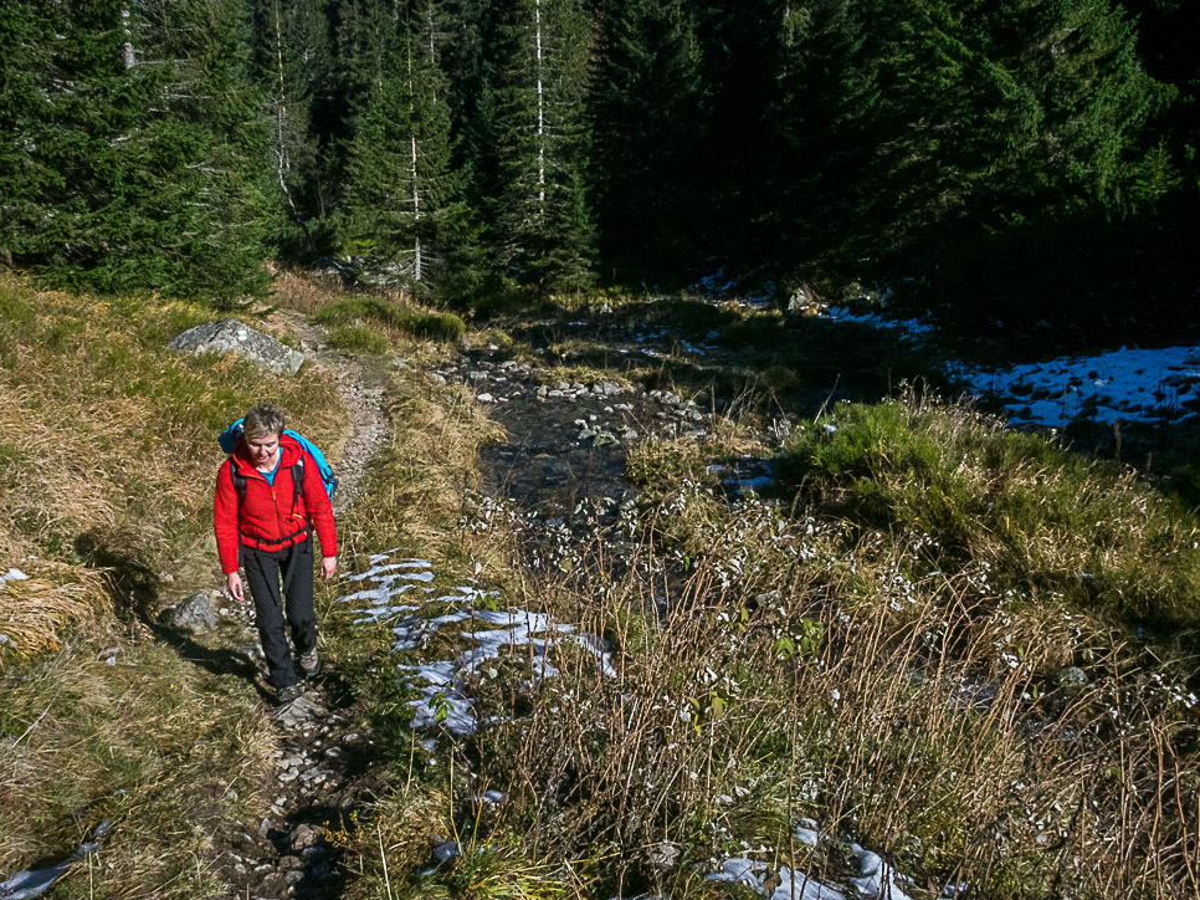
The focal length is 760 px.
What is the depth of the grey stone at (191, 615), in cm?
516.0
